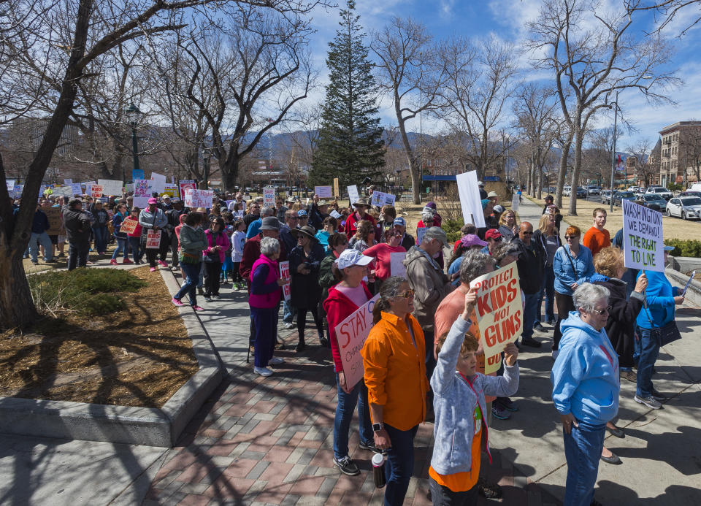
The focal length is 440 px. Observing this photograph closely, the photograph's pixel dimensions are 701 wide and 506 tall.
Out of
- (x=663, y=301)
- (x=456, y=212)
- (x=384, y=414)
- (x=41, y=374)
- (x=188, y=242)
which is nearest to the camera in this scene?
(x=384, y=414)

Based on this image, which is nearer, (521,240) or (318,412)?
(318,412)

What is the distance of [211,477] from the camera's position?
371 cm

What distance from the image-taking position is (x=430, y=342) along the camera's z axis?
4.45 metres

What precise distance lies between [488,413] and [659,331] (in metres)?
2.11

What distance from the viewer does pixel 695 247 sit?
1213cm

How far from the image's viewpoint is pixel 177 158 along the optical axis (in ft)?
111

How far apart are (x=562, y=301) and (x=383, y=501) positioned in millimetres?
4072

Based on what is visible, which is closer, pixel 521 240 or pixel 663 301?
pixel 663 301

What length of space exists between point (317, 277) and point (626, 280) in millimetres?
4596

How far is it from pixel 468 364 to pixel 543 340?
4782 millimetres

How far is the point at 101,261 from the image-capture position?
1359cm

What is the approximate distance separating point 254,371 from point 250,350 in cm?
69

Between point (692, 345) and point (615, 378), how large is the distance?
4709 millimetres

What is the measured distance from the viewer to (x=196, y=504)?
339cm

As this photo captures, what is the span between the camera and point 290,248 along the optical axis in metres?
6.99

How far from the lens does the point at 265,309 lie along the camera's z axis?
5520 millimetres

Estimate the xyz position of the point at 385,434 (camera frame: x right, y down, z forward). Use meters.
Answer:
(0.23, 1.18, 2.88)

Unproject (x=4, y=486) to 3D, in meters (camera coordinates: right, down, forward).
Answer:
(-2.84, 1.92, 3.63)

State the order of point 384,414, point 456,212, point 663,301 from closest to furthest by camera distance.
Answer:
point 384,414
point 663,301
point 456,212

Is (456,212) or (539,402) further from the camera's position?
(456,212)

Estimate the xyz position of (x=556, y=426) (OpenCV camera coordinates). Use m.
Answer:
(2.05, 1.73, 4.41)

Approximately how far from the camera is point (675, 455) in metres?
3.90
